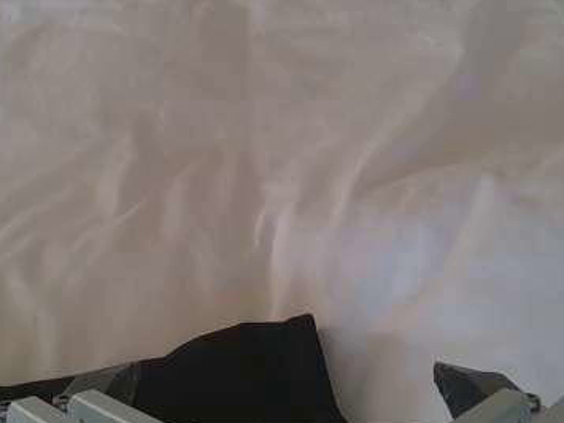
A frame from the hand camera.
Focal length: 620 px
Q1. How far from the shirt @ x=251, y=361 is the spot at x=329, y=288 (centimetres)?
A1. 6.2 cm or so.

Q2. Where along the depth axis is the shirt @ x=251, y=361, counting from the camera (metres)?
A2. Maybe 0.296 m.

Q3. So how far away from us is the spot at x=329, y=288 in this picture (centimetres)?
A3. About 33.3 cm.

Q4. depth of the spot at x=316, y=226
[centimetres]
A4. Roughly 36.5 cm.

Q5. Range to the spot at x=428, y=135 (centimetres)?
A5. Somewhere near 41.5 cm.

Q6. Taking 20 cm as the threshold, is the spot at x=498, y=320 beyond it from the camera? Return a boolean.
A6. true

